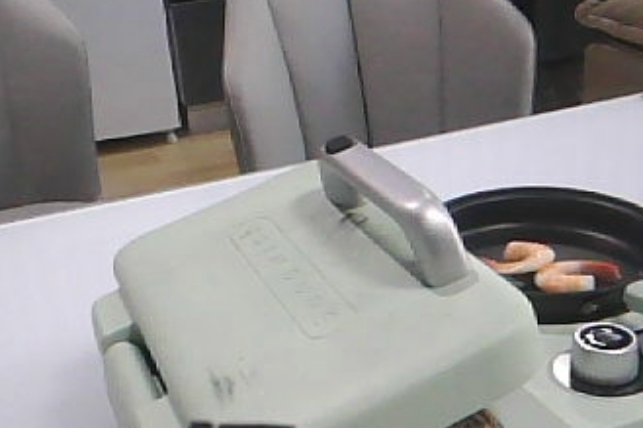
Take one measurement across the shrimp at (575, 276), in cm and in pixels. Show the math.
True span ≈ 5.2 cm
Opposite edges: (536, 276), (620, 276)
Span in the image = 620 - 536 = 84 px
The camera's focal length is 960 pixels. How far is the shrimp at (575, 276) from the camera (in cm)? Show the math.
Distance = focal length * true span / span in the image = 960 * 5.2 / 84 = 59.4 cm
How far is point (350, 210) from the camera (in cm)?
54.4
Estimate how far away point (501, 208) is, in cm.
67.8
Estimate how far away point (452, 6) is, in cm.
146.2
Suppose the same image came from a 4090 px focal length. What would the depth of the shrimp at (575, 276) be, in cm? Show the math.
Distance = focal length * true span / span in the image = 4090 * 5.2 / 84 = 253.2 cm
